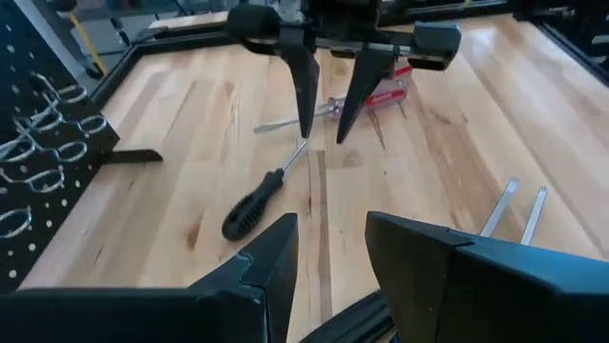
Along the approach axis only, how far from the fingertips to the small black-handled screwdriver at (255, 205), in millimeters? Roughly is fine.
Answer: About 177 mm.
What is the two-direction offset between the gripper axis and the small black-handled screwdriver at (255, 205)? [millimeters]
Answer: You'd move 61 mm to the left and 76 mm down.
